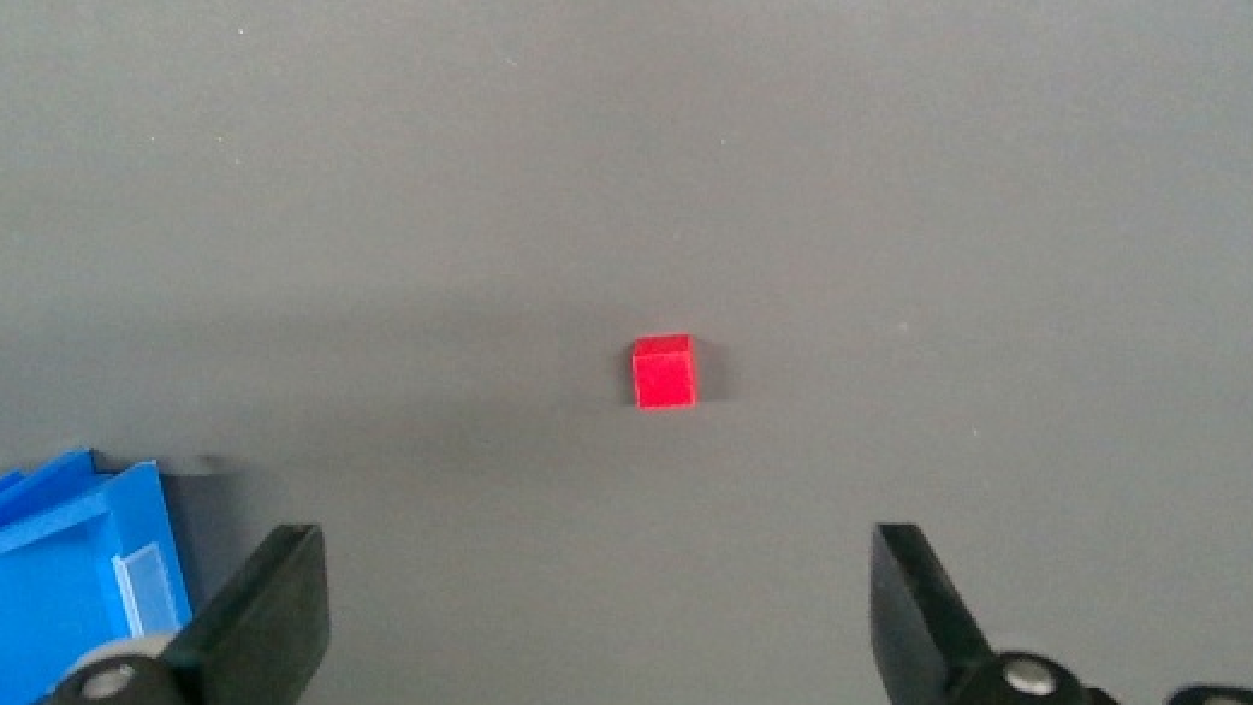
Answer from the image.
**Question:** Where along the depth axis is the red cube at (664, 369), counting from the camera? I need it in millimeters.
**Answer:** 569 millimeters.

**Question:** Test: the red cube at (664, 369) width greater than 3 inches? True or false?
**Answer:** False.

